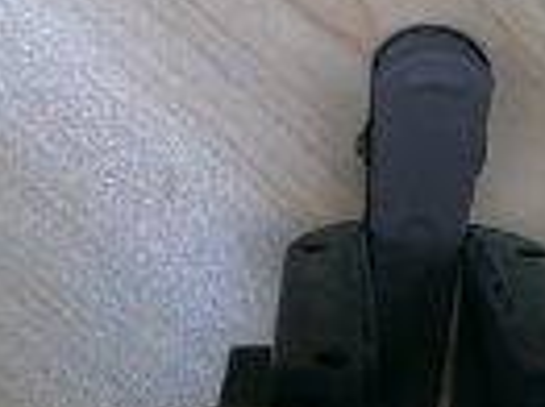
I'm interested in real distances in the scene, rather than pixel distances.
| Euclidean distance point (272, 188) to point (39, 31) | 3.3cm. |
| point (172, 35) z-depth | 10.8cm. |
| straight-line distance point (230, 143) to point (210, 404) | 3.4cm. |
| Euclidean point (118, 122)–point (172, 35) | 1.2cm. |
